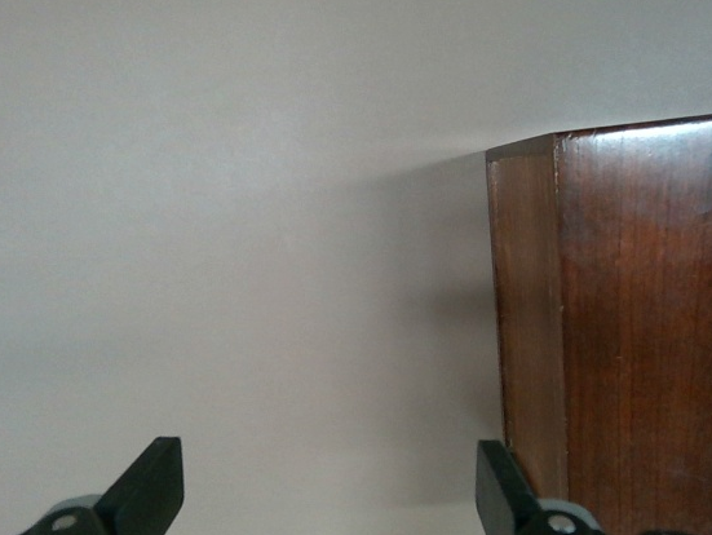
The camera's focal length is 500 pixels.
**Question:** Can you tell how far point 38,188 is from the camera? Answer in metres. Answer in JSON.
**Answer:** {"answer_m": 0.552}

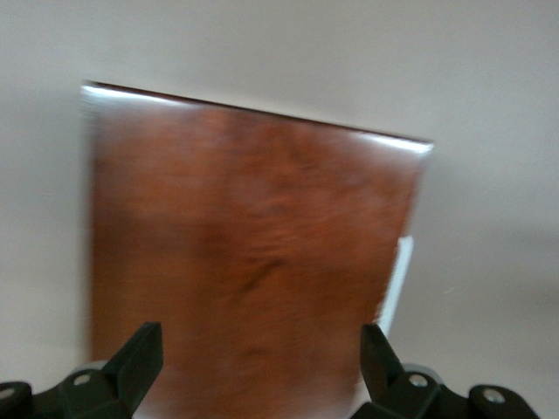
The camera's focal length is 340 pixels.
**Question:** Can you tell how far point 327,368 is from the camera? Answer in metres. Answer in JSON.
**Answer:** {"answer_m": 0.313}

